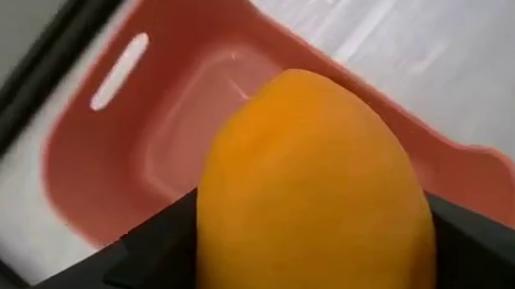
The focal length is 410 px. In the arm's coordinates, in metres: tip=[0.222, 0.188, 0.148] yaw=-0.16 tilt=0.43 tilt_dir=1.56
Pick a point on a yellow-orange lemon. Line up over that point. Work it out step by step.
Yellow-orange lemon: pixel (312, 228)
Spot straight below the gripper: (309, 213)
Offset right in the image ~ 0.000 m
Offset up in the image ~ 0.001 m
Image right, in the arm's axes = (cos(yaw), sin(yaw)) = (cos(-0.16), sin(-0.16)) = (0.987, -0.159)
Image up, in the arm's axes = (-sin(yaw), cos(yaw)) = (0.159, 0.987)
Move = offset right * image right + offset up * image up = 0.000 * (0.987, -0.159) + 0.001 * (0.159, 0.987) = (0.000, 0.001) m
Goal = tip + move = (0.222, 0.188) + (0.000, 0.001) = (0.222, 0.189) m
Distance to move = sqrt(0.000**2 + 0.001**2) = 0.001 m
Lined up already (within 0.02 m)? 0.001 < 0.02, so yes
